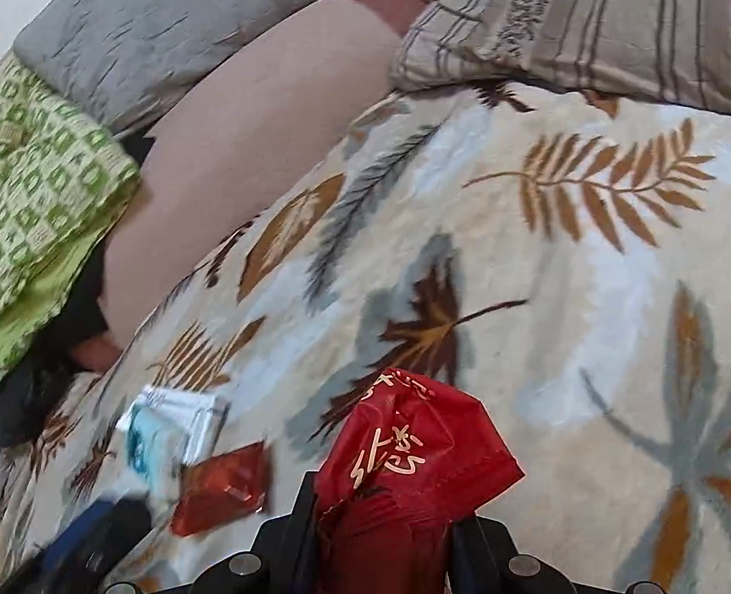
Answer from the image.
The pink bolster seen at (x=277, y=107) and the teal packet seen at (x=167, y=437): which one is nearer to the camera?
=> the teal packet
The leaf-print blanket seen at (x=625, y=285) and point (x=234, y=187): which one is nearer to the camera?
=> the leaf-print blanket seen at (x=625, y=285)
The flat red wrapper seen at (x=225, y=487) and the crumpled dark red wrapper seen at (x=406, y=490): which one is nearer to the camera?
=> the crumpled dark red wrapper
